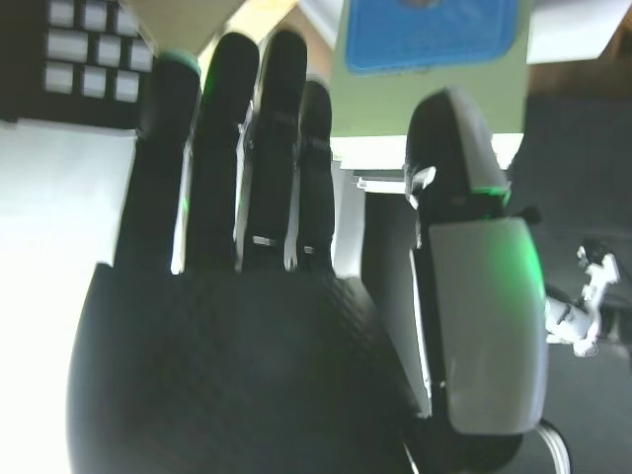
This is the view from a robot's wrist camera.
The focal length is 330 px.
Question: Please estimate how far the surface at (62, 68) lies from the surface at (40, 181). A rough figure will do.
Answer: 9 cm

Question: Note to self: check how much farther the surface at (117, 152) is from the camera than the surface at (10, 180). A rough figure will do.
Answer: 7 cm

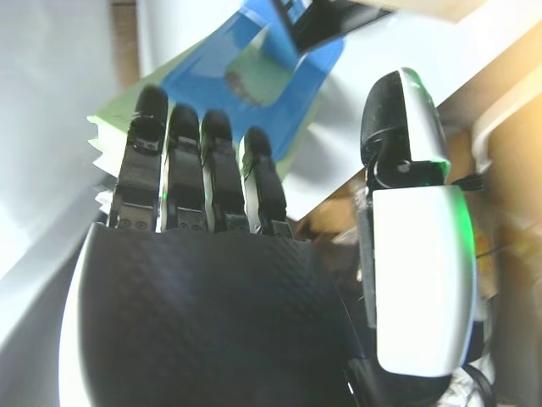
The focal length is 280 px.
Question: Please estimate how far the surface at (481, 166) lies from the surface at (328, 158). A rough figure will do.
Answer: 63 cm

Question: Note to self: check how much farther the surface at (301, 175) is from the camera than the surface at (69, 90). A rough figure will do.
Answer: 17 cm

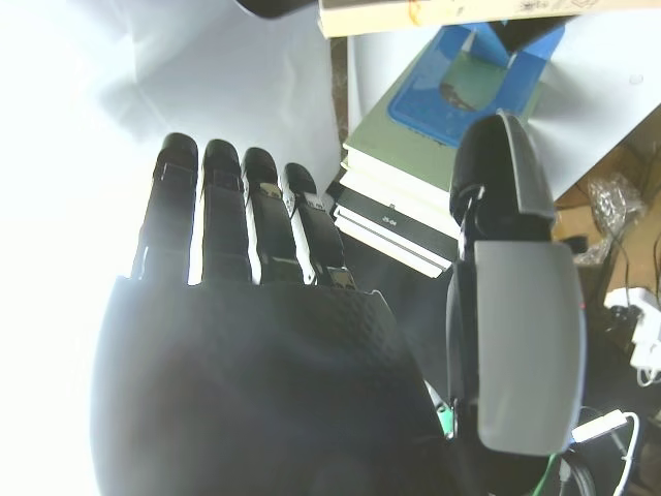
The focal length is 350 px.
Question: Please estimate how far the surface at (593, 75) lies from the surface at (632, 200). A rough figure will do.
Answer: 63 cm

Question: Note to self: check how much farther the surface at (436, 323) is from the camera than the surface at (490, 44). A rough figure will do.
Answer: 49 cm

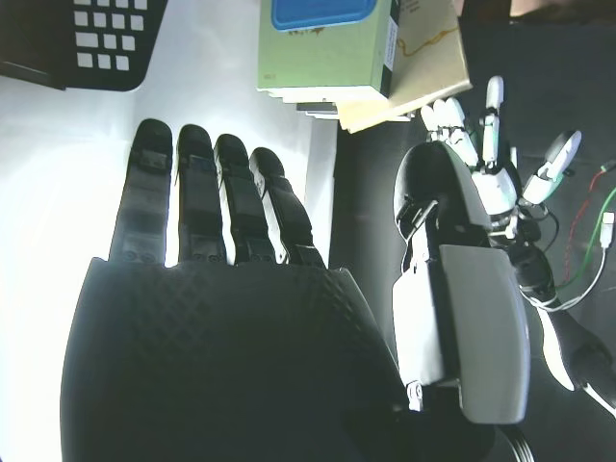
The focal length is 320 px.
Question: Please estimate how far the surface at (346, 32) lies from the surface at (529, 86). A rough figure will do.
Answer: 66 cm

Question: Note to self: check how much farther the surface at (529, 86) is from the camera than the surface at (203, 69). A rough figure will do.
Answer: 26 cm

